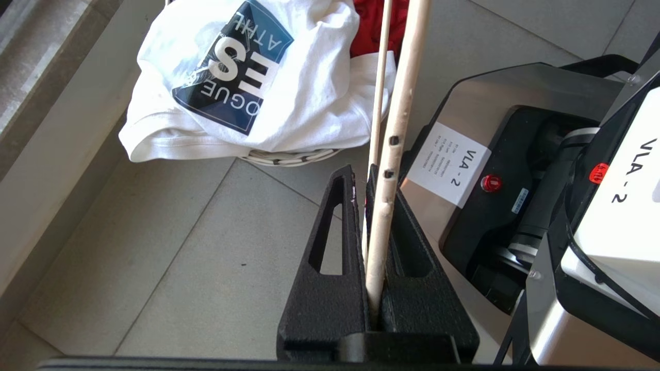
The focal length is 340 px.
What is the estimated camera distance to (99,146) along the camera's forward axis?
712mm

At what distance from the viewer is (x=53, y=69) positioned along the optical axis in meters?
0.524

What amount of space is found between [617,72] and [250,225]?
2.395 feet

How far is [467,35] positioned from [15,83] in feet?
2.819

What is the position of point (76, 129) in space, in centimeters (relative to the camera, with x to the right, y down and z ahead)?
(-47.9, -11.4, 63.5)

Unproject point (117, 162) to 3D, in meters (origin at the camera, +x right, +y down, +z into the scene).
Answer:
(-0.495, -0.063, 0.785)

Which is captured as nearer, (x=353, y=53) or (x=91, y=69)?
(x=353, y=53)

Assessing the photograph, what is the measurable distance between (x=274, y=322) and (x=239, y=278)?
12.4cm

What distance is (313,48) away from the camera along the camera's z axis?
356mm

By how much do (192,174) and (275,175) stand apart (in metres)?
0.194

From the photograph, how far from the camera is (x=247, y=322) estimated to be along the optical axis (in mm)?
744

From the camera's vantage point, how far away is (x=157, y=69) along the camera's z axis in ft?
1.338

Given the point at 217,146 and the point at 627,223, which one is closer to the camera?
the point at 627,223

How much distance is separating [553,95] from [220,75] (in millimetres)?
479

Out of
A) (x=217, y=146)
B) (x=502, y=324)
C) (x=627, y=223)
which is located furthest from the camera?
(x=502, y=324)

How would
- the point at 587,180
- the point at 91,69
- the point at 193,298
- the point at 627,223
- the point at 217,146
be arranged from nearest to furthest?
the point at 627,223 → the point at 587,180 → the point at 217,146 → the point at 91,69 → the point at 193,298

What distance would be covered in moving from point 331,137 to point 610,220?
0.905 ft

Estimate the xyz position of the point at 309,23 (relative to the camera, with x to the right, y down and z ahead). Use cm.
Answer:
(-2.1, -17.6, 35.7)

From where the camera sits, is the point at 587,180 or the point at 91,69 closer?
the point at 587,180

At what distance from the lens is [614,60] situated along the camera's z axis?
534mm

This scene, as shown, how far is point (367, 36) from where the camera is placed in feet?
1.372

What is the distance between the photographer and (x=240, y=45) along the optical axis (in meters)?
0.365

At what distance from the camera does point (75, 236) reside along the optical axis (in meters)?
0.765
